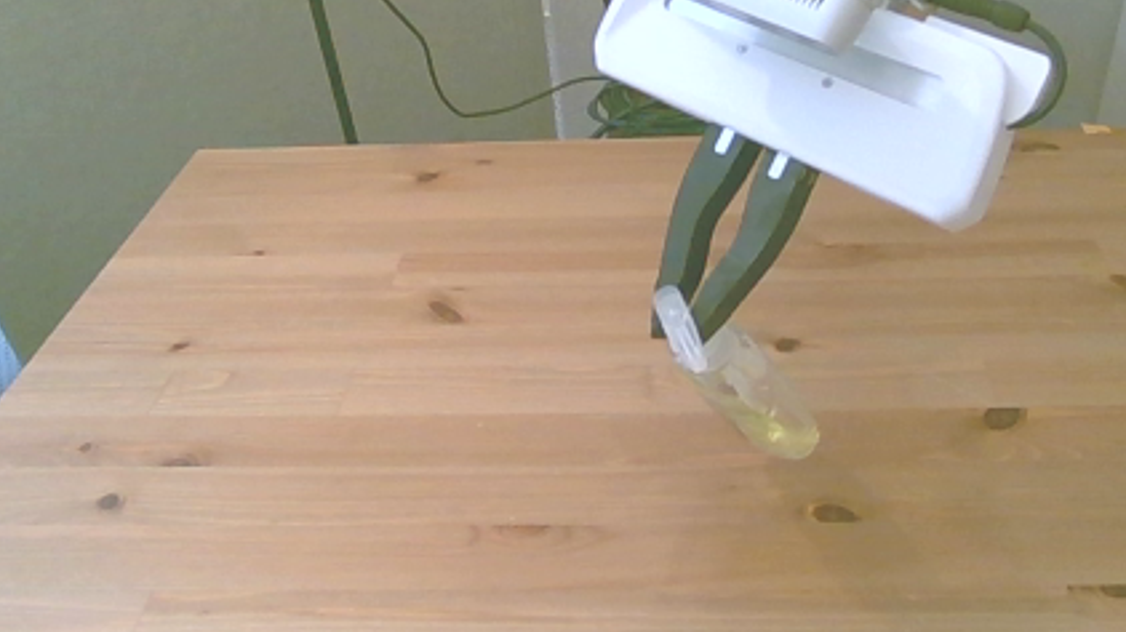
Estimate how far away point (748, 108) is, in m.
0.46
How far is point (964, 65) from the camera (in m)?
0.42
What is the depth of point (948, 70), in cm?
42.4
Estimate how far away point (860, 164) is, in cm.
43.5
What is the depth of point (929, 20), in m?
0.43
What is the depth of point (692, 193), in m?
0.48
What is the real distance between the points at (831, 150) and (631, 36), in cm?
11.9
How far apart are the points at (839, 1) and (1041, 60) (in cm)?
8.5
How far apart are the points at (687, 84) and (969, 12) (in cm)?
12.7
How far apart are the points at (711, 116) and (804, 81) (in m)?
0.05
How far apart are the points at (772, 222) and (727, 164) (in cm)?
3.4
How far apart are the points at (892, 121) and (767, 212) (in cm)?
6.9
